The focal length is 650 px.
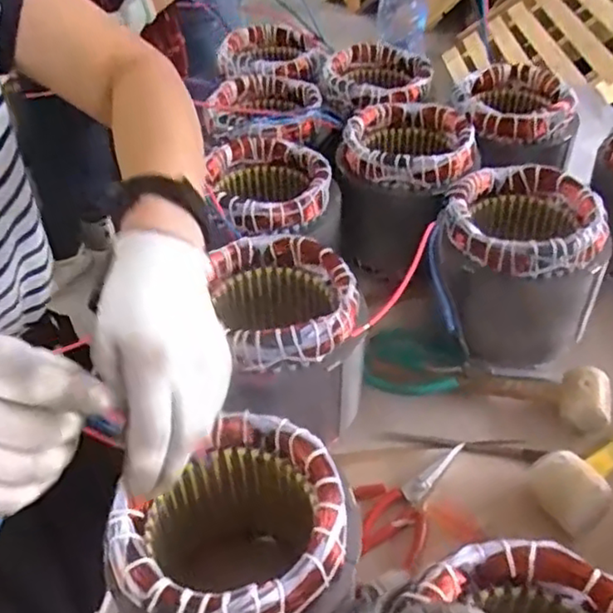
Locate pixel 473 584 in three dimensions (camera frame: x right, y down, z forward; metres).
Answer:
(0.094, 0.157, 0.368)

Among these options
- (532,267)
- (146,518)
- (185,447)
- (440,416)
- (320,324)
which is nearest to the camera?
(185,447)

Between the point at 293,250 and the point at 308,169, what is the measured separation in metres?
0.137

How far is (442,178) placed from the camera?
0.663m

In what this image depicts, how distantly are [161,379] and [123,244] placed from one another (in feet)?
0.288

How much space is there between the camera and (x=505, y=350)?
2.023ft

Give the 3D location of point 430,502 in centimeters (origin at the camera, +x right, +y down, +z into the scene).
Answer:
(10.4, 16.4, 54.5)

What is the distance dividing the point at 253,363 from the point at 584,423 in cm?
30.7

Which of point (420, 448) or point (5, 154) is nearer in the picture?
point (5, 154)

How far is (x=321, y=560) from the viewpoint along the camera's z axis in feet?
1.198

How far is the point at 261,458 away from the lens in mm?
445

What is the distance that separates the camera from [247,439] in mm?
434

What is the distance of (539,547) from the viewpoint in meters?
0.362

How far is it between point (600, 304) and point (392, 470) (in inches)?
13.42

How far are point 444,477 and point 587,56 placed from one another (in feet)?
7.191

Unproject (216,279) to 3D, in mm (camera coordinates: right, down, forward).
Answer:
(-78, -23, 564)

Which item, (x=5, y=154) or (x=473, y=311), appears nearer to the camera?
(x=5, y=154)

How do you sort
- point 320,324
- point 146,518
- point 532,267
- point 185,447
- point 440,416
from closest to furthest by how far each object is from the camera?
point 185,447, point 146,518, point 320,324, point 532,267, point 440,416

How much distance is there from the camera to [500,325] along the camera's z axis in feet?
1.986

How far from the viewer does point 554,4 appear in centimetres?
248.4

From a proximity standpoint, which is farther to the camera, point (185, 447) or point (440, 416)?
point (440, 416)

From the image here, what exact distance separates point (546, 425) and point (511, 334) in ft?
0.297

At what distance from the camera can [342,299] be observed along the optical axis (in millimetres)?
519
